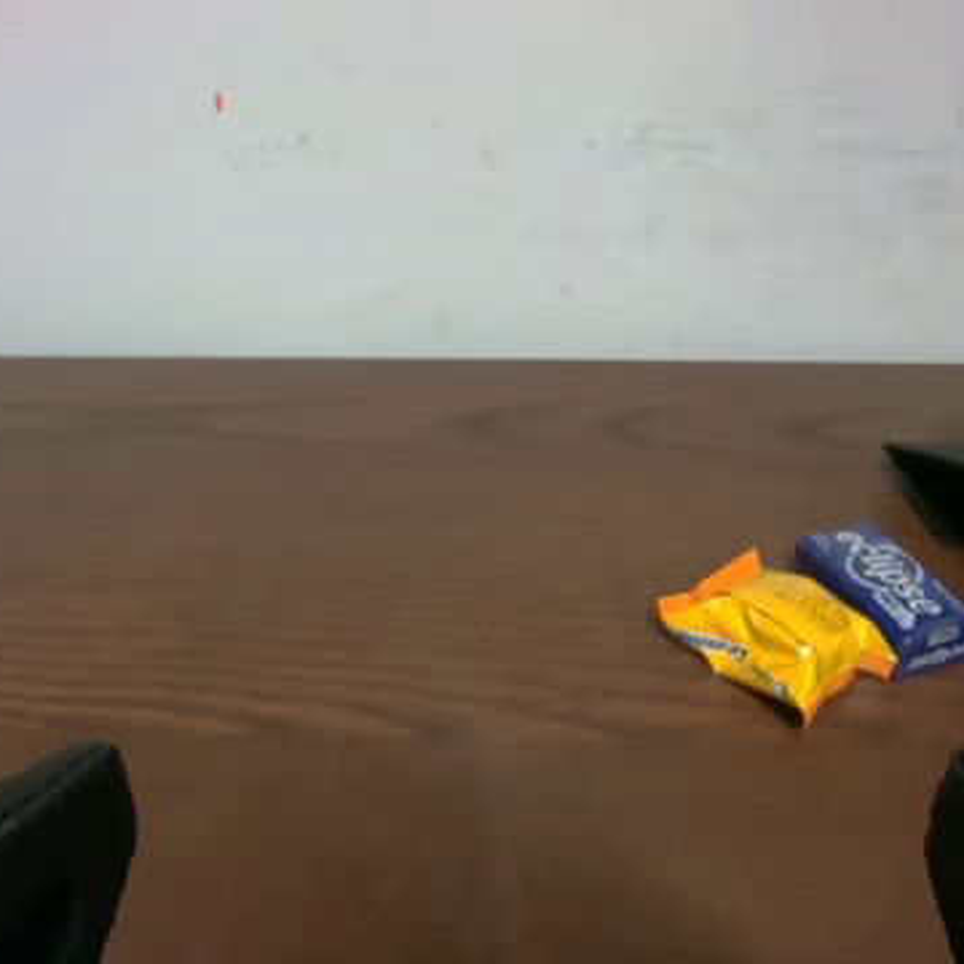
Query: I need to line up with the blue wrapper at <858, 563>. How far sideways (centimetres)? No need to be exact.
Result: Right: 14 cm.
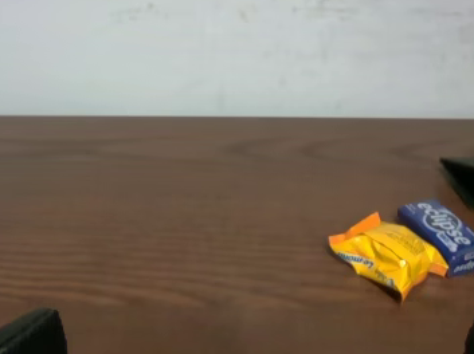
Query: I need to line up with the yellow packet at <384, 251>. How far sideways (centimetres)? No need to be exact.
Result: Right: 9 cm.
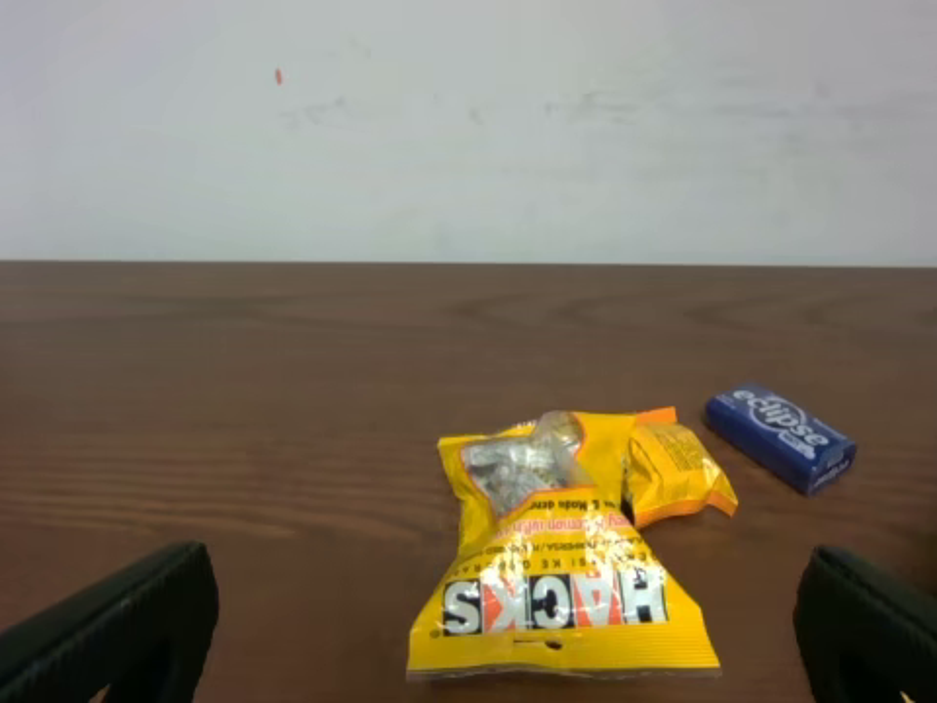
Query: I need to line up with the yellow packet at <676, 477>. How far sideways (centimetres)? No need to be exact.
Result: Right: 9 cm.
